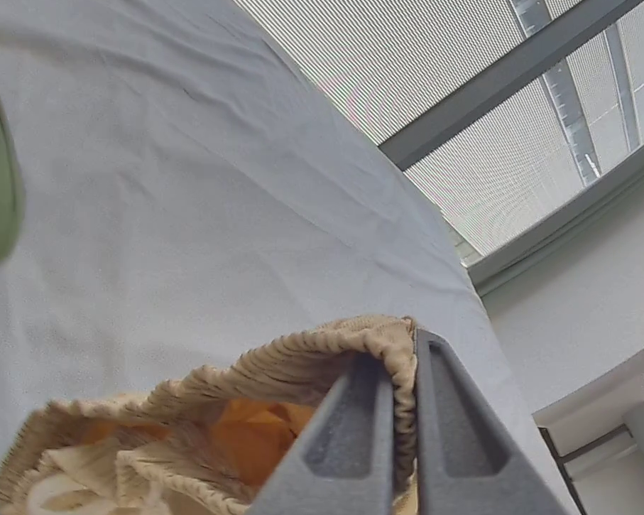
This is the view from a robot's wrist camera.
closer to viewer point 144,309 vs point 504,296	point 144,309
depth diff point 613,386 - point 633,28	86.7 centimeters
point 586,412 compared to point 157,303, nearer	point 157,303
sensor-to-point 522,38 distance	117.2 centimeters
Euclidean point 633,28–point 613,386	210.8 centimeters
